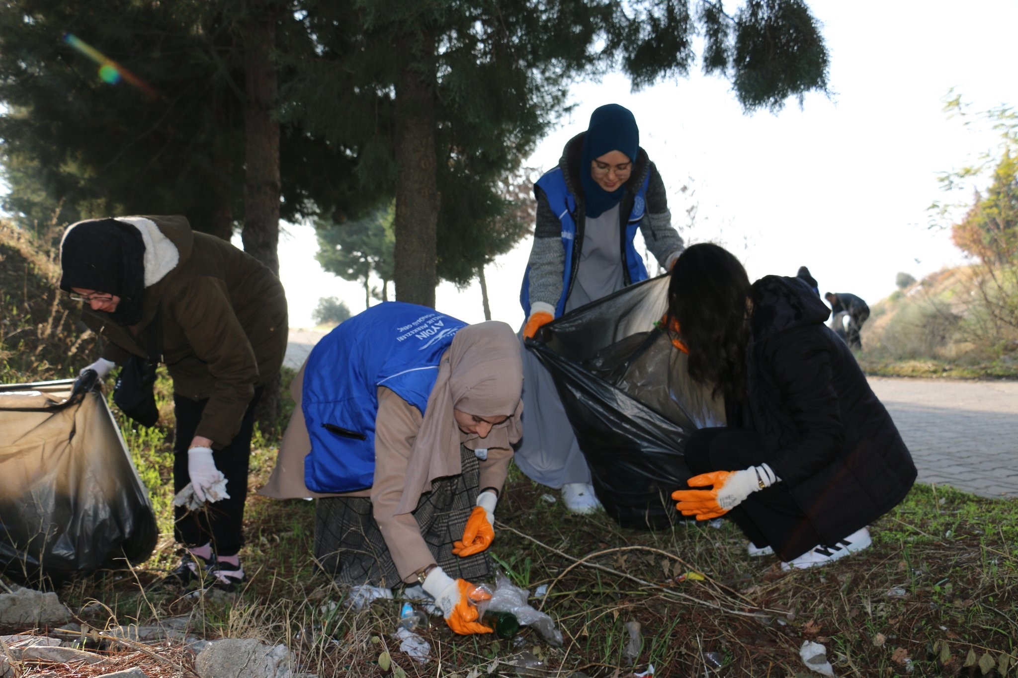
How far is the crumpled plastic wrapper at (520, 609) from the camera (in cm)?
206.4
